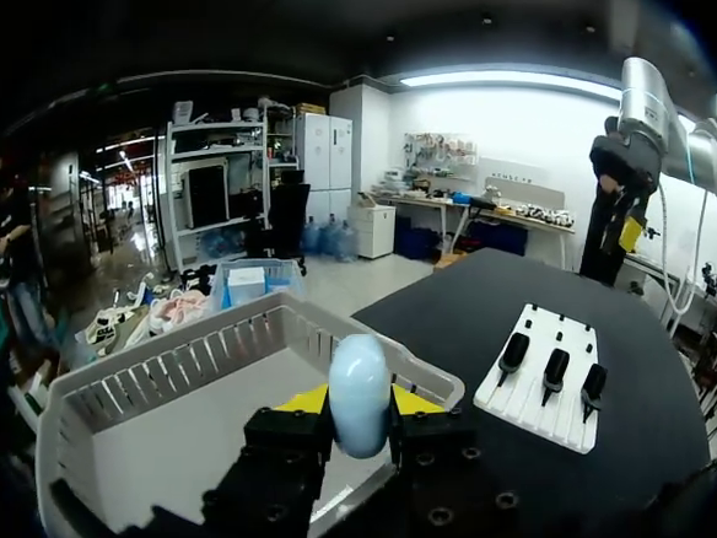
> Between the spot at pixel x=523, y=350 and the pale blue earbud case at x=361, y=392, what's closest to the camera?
The pale blue earbud case at x=361, y=392.
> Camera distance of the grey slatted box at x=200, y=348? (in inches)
9.5 inches.
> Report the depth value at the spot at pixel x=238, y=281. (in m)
0.599 meters.
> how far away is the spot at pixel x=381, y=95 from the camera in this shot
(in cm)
350.0 centimeters.
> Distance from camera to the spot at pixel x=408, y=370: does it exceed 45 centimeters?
No.
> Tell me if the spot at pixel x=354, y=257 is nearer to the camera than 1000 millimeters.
No.
